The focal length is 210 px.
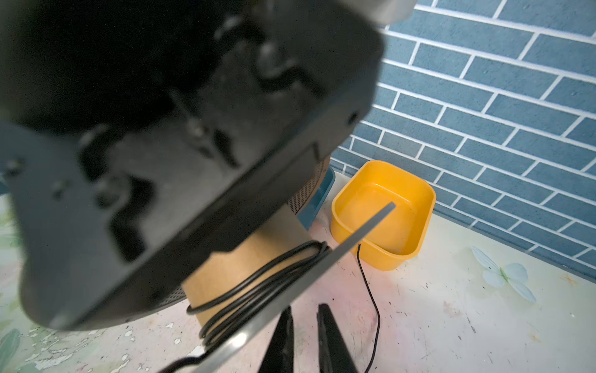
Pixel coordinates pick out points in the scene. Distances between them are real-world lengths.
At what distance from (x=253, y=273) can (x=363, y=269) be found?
12.52 inches

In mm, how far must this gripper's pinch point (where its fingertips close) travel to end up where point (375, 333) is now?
281

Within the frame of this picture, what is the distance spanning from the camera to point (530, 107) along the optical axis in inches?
14.18

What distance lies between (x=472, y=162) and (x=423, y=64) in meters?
0.22

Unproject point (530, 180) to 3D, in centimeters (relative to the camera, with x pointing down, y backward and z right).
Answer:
(-2.8, -41.4, 44.9)

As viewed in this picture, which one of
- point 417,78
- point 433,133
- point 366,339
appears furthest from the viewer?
point 433,133

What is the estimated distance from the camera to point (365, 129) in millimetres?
515

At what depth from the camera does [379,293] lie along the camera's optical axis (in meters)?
0.36

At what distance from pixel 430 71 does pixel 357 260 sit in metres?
0.36

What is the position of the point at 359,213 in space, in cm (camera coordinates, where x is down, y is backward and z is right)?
(3.8, -47.3, 12.7)

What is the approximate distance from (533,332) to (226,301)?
50.7 centimetres

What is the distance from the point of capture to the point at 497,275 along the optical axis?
411 millimetres

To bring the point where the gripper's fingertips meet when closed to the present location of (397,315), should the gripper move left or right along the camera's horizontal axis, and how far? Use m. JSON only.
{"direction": "right", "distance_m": 0.152}

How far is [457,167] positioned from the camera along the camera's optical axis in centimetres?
46.3

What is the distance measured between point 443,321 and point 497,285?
0.16 meters

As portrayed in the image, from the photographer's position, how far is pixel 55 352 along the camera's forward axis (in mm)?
254

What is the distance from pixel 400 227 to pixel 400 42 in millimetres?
342

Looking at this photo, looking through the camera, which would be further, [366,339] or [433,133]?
[433,133]

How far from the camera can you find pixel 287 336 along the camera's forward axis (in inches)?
2.91

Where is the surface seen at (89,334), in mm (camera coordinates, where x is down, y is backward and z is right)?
(166, -269, -276)

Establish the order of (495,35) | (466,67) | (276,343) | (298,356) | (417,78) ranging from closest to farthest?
(276,343) → (298,356) → (495,35) → (466,67) → (417,78)

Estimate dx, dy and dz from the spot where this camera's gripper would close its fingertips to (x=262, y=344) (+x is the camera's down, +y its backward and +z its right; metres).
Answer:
(0.138, -0.190, -0.054)

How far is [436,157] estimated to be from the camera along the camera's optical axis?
47.2cm

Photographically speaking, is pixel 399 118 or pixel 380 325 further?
pixel 399 118

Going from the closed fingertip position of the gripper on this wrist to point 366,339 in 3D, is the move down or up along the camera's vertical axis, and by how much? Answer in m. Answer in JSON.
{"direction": "down", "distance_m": 0.145}

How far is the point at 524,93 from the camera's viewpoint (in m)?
0.35

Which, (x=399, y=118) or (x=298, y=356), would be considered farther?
(x=399, y=118)
